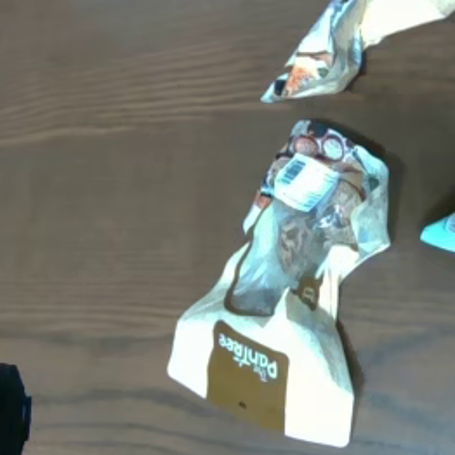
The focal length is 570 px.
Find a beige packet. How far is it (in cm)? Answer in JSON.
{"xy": [259, 356], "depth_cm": 37.7}
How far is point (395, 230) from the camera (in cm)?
41.5
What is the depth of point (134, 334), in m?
0.460
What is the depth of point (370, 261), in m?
0.413
